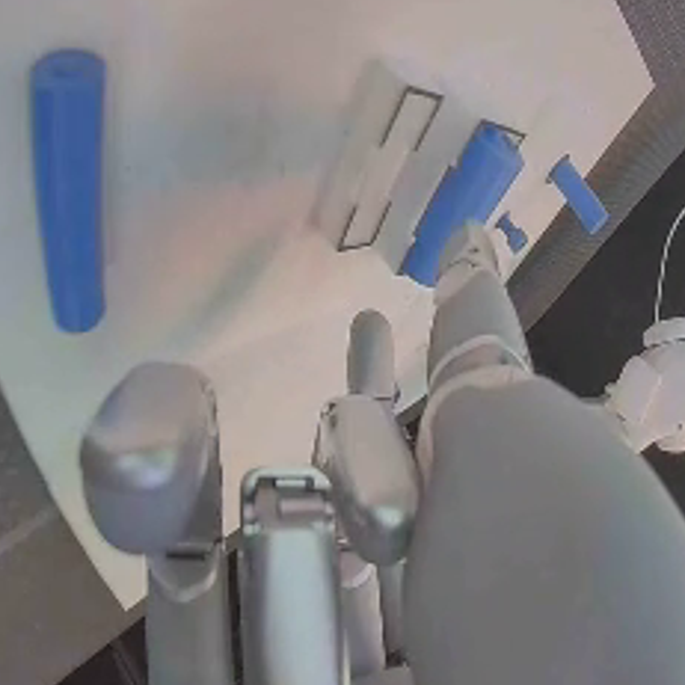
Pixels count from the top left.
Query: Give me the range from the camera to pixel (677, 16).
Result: About 177 mm from the camera.
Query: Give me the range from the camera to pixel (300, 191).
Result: About 132 mm from the camera.
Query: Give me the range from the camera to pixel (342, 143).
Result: About 128 mm from the camera.
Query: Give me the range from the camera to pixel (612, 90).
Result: About 207 mm from the camera.
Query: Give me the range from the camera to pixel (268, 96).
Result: About 100 mm from the camera.
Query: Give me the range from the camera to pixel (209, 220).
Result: About 116 mm from the camera.
